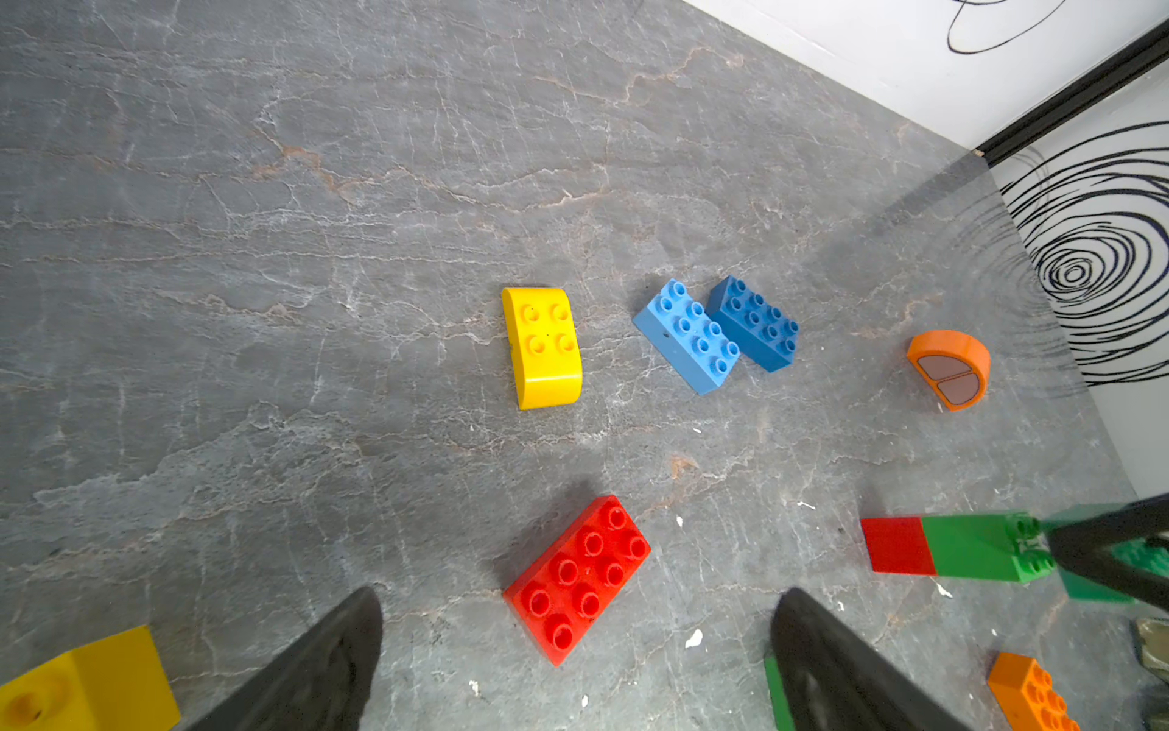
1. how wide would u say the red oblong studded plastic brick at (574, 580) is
1.4in
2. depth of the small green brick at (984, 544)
8.5in
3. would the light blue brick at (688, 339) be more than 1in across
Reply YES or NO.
YES
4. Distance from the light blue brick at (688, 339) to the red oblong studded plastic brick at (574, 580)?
5.6in
